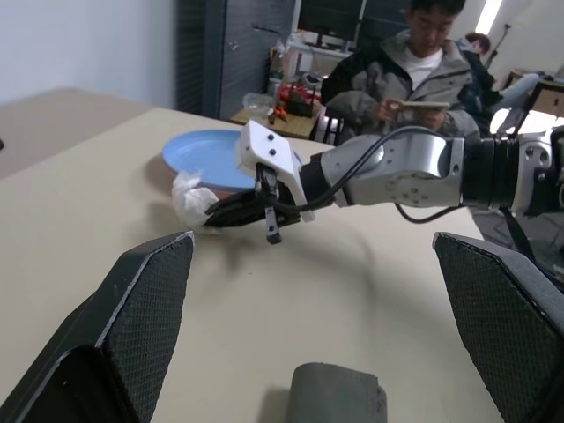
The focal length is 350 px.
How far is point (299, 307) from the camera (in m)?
0.304
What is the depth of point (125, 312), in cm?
6.3
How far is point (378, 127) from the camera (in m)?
1.284
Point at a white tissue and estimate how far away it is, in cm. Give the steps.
Position in the image: (190, 200)
Opposite edges: (173, 204), (215, 202)
Size in the image = sqrt((215 - 173)^2 + (204 - 202)^2) = 42 px
Actual size ≈ 4.4 cm
Depth = focal length * actual size / size in the image = 350 * 4.4 / 42 = 36.7 cm
